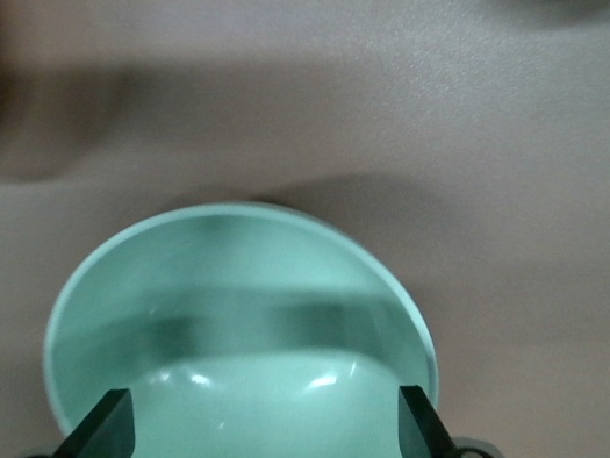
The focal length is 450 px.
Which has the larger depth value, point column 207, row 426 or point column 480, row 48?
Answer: Point column 207, row 426.
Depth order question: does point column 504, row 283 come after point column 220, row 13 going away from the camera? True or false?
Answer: True.
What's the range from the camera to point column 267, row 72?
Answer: 0.17 metres.
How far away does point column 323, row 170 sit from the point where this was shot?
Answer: 0.19 metres.
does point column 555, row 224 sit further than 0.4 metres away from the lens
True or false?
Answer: False.
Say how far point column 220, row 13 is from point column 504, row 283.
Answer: 0.16 metres.
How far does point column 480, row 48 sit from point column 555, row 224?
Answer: 0.08 metres.
